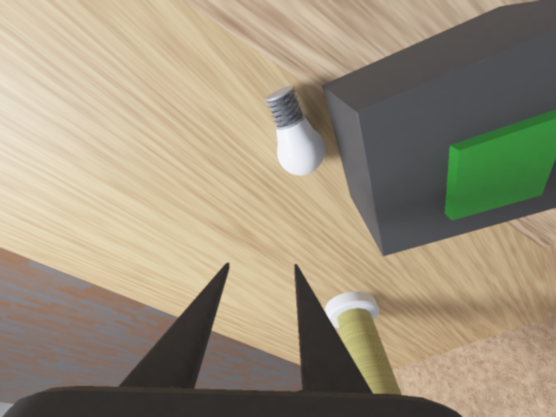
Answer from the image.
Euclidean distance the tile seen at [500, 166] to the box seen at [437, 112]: 5.6 centimetres
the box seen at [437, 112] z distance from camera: 12.5 centimetres
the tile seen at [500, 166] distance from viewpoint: 13.8 centimetres
